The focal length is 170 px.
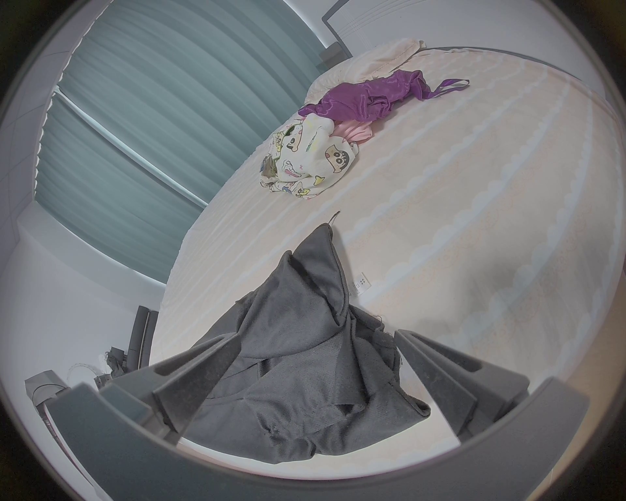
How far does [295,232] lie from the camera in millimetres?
280

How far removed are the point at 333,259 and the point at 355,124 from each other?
0.876ft

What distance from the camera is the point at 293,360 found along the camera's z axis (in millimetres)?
158

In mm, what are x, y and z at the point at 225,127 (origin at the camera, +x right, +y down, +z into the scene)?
(-734, -1035, 1130)

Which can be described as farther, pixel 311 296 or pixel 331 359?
pixel 311 296

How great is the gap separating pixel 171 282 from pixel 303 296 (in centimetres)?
117.4

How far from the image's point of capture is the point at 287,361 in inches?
6.38

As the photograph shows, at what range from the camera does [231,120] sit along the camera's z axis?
3.616 ft

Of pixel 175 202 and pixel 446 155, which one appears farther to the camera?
pixel 175 202

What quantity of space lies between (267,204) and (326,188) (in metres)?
0.188

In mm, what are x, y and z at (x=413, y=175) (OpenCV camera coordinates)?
(130, -96, 187)

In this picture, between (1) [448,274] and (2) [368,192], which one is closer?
(1) [448,274]

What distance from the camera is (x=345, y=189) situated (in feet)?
0.837

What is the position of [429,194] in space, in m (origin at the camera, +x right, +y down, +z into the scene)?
(0.133, -0.064, 0.163)

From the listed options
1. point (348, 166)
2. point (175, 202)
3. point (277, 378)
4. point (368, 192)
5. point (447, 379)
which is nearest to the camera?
point (447, 379)

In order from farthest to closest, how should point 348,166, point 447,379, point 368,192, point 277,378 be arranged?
point 348,166, point 368,192, point 277,378, point 447,379

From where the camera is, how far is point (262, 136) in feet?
4.202

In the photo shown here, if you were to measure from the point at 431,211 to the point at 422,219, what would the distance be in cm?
1.5

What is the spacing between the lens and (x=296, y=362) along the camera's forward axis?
6.07 inches

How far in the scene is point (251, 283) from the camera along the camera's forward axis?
0.954 ft

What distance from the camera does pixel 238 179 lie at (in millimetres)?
858

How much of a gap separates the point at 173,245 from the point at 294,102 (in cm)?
202.2

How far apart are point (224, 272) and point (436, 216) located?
43.1cm
